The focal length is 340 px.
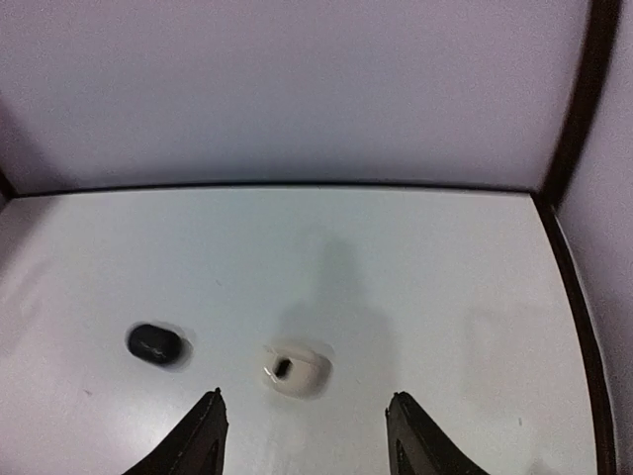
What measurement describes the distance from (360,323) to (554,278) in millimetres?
232

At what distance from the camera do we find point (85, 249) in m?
0.45

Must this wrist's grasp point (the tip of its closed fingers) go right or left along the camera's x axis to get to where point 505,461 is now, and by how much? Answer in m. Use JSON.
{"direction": "right", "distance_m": 0.162}

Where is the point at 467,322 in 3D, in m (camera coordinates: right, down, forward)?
(0.156, 0.082, 0.300)

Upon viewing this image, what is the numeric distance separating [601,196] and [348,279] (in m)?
0.34

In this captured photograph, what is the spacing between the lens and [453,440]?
0.23 m

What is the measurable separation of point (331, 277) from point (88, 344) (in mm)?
302

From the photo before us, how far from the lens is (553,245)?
0.35 meters

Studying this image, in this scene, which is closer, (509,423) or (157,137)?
(509,423)

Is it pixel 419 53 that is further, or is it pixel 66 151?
pixel 66 151

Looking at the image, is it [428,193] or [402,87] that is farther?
[428,193]

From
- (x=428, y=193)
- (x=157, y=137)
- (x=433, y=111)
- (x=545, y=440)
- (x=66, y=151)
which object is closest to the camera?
(x=545, y=440)

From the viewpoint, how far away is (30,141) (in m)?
0.54

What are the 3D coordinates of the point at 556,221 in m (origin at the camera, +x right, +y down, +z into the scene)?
(0.356, -0.024, 0.395)

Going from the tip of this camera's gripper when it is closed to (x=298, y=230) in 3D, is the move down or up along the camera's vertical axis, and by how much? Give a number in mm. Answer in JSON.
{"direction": "up", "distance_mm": 62}

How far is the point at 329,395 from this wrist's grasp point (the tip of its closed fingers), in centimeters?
19.9

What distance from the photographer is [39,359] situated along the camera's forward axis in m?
0.32

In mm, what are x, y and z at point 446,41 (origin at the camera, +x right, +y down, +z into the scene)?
(159, -226, 321)

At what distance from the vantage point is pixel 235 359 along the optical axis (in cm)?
30.7

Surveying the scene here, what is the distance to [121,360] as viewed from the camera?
316 millimetres

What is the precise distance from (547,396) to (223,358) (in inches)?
12.27

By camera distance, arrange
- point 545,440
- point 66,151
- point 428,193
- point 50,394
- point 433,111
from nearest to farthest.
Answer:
point 545,440
point 50,394
point 433,111
point 428,193
point 66,151

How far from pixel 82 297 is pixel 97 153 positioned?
0.30 m

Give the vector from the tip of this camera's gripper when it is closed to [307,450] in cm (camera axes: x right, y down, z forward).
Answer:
(-0.1, 12.2, 14.7)

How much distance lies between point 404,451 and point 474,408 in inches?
8.64

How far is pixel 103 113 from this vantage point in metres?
0.47

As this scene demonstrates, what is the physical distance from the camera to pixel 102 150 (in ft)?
1.76
